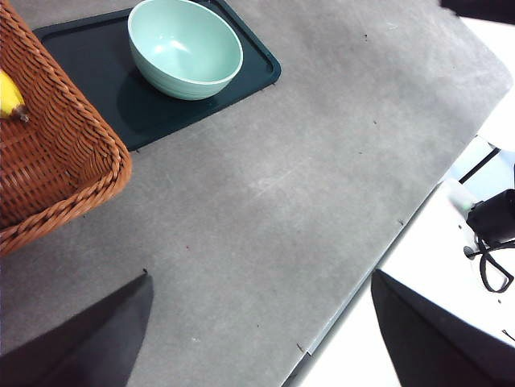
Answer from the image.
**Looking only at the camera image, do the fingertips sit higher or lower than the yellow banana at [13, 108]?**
The fingertips are lower in the camera image.

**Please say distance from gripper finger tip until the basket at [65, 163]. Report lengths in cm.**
Around 26.9 cm to the basket at [65, 163].

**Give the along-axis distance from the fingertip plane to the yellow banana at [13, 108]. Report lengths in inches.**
The yellow banana at [13, 108] is 7.5 in ahead.

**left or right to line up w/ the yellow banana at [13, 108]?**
My answer: left.

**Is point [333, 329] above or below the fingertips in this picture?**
In the picture, point [333, 329] is below the fingertips.

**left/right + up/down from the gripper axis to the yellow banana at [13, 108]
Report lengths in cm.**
Shift 20.0 cm left and 3.3 cm up.

